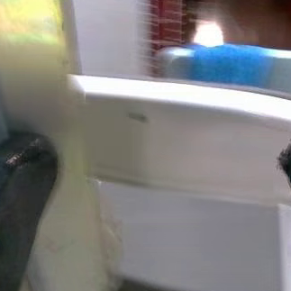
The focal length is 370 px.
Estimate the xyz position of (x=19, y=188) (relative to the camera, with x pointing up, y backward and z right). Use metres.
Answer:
(-0.009, -0.076, -0.026)

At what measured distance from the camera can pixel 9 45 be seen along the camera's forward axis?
91 millimetres

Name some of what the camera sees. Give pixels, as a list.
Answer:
- white plastic chair (216, 176)

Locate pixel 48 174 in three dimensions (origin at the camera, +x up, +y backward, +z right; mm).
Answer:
(-7, -91, -24)

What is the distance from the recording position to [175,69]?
682mm

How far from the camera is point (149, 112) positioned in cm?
28.4

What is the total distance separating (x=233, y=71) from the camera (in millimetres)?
642

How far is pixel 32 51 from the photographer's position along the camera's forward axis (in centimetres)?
9.7

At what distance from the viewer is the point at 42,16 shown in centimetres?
9.8

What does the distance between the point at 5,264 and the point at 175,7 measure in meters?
0.813

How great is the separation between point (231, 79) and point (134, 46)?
29.2cm

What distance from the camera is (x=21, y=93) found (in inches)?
3.80

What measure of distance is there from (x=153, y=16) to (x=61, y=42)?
0.743 m

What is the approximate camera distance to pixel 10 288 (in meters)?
0.075
